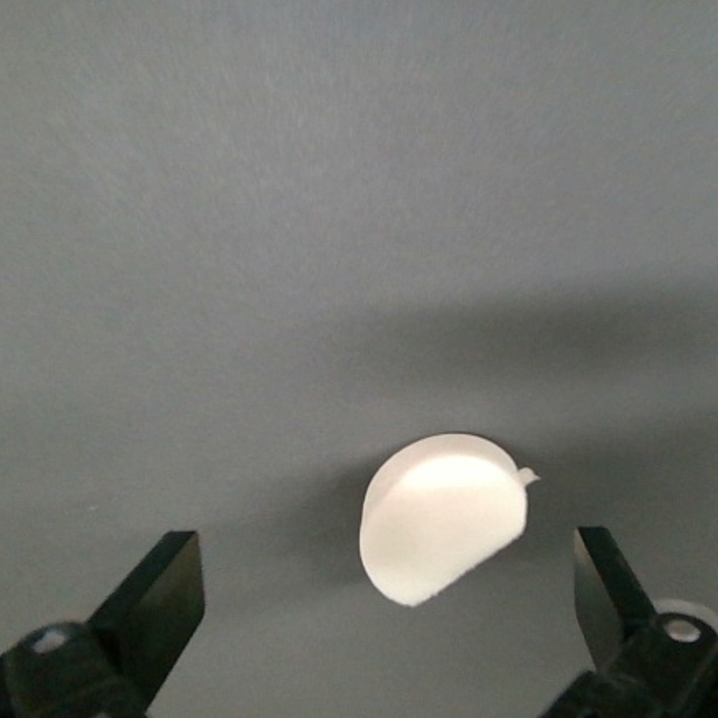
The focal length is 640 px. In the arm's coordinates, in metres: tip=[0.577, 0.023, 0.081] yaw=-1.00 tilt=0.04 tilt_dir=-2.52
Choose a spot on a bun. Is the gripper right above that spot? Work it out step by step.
Bun: pixel (443, 515)
Spot straight below the gripper: (403, 469)
Error right in the picture ≈ 0.014 m
Error up in the picture ≈ -0.015 m
Picture right, in the arm's axes = (cos(yaw), sin(yaw)) = (cos(-1.00), sin(-1.00)) = (0.540, -0.841)
Picture up, in the arm's axes = (-sin(yaw), cos(yaw)) = (0.841, 0.540)
Move = error right × picture right + error up × picture up = 0.014 × (0.540, -0.841) + (-0.015) × (0.841, 0.540) = (-0.005, -0.020) m
Goal = tip + move = (0.577, 0.023) + (-0.005, -0.020) = (0.572, 0.003) m
Length of the move = √((-0.005)² + (-0.020)²) = 0.021 m
Lined up (within 0.02 m)? 0.021 ≥ 0.02, so no
